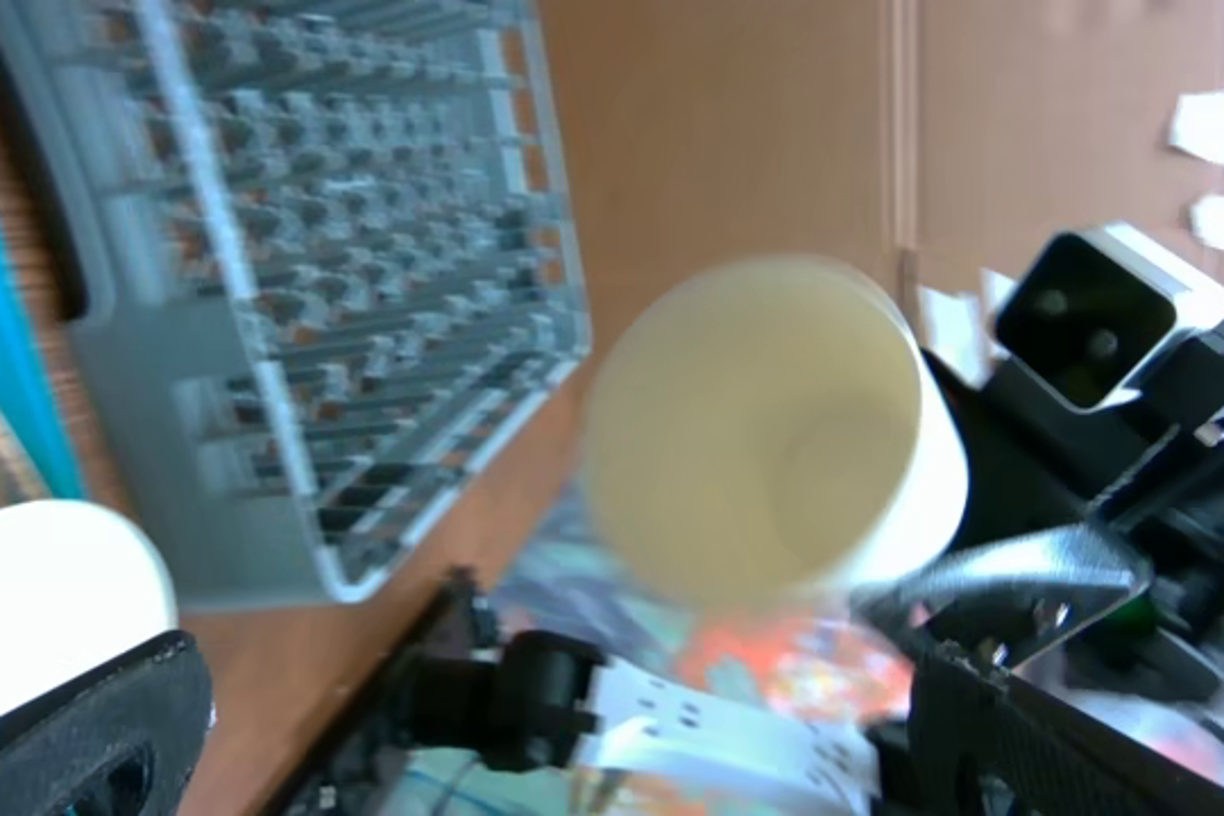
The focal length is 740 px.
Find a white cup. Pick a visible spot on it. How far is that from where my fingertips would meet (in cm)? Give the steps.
Where the fingertips would meet: pixel (554, 670), depth ≈ 9.5 cm
White cup: pixel (774, 463), depth ≈ 15.2 cm
Ahead = object depth - fingertip depth = 15.2 - 9.5 = 5.7 cm
Right of the fingertips ≈ 4.5 cm
Down from the fingertips ≈ -2.3 cm
Distance = √(ahead² + right² + down²) = √(5.7² + 4.5² + (-2.3)²) = 7.6 cm
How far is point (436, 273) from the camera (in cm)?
61.6
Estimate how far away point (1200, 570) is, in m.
0.28
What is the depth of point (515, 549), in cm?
80.9
